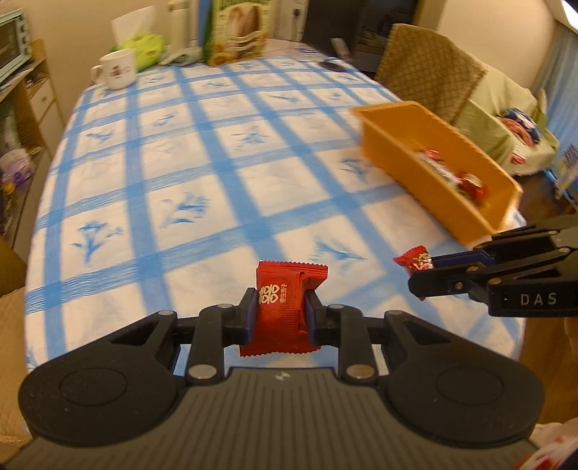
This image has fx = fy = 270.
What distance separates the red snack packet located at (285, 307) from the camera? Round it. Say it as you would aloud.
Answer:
Fourteen centimetres.
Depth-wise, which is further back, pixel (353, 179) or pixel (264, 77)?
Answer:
Pixel (264, 77).
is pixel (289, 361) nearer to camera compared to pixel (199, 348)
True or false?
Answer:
False.
